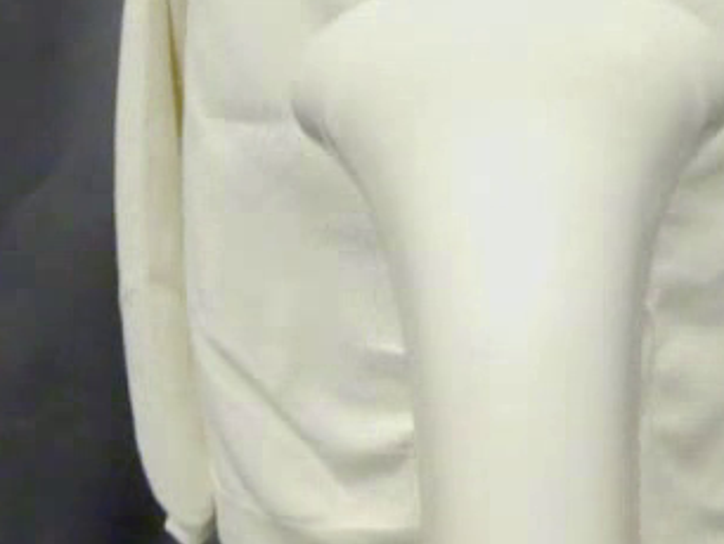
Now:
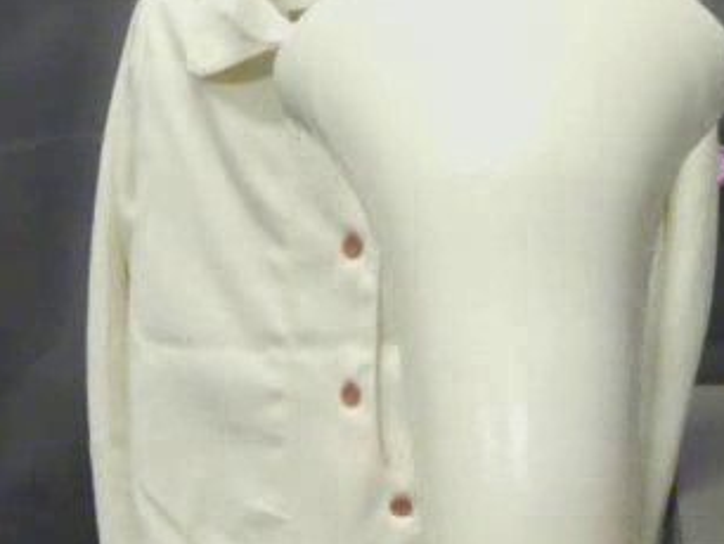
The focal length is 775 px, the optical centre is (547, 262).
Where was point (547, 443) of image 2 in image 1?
moved
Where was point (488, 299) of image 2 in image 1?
moved
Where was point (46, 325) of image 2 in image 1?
[46, 148]
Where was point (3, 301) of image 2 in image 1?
out of view
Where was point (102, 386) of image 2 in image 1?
[143, 205]
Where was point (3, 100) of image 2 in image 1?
out of view
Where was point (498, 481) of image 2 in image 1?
moved
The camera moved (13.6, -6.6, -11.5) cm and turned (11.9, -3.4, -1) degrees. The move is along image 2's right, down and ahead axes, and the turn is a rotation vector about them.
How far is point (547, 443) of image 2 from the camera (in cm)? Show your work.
Same point in image 1: it moved, so can't triangulate
Depth ≈ 11.0 cm
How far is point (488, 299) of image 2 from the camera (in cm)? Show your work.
Same point in image 1: it moved, so can't triangulate
Depth ≈ 11.3 cm
